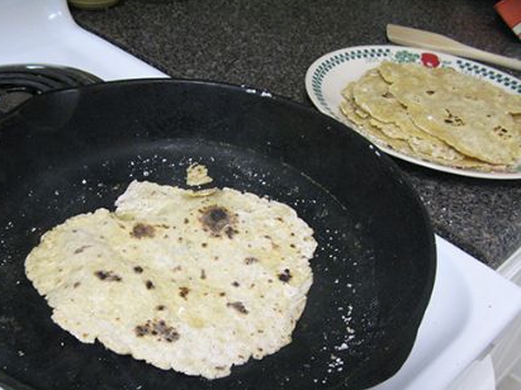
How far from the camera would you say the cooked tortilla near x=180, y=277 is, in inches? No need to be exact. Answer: 21
